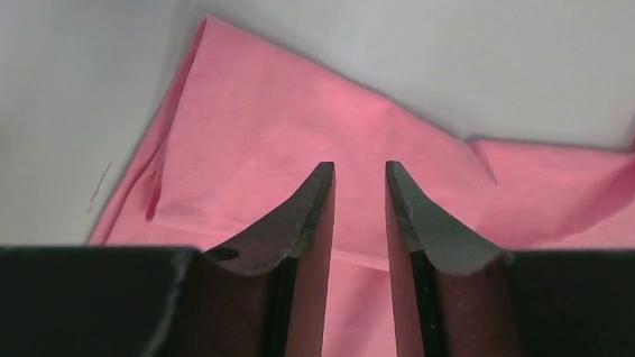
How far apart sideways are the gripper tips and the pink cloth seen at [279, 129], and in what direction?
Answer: 1.7 inches left
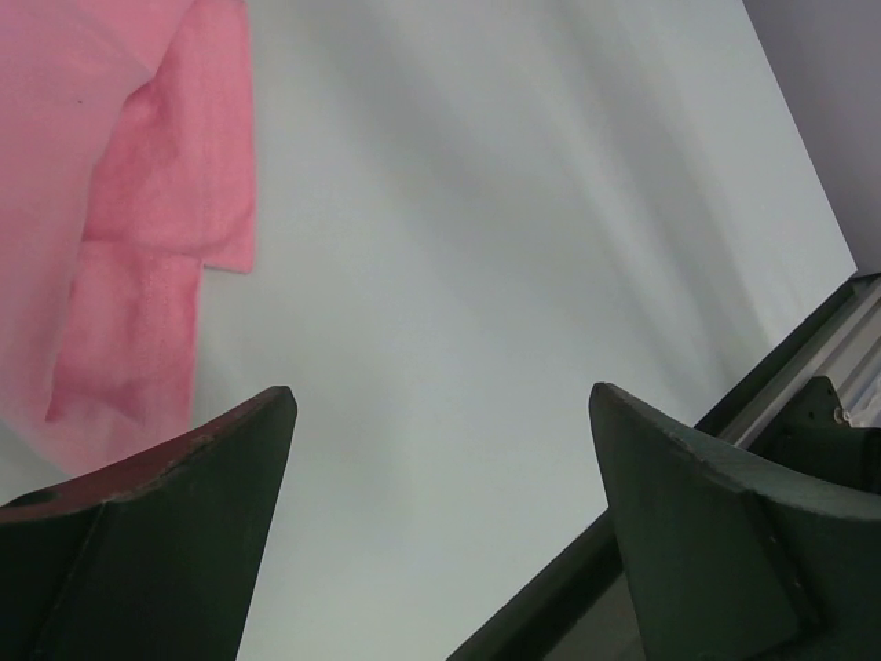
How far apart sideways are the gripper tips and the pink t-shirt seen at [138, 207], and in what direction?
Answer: 4.9 inches left
